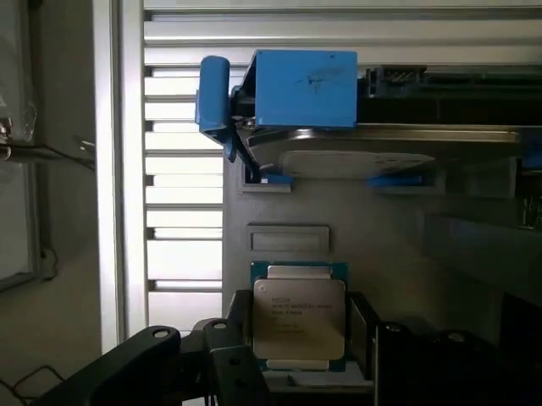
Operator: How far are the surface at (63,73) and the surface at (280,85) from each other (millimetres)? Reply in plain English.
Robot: About 1215 millimetres apart.
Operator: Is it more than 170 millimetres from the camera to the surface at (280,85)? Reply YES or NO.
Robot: NO
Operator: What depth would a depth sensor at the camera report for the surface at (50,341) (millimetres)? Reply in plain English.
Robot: The surface at (50,341) sits about 1104 millimetres away.
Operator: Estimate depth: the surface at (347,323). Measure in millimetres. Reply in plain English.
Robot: It's about 138 millimetres away.
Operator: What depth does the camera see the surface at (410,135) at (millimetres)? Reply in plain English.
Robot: Looks like 92 millimetres.
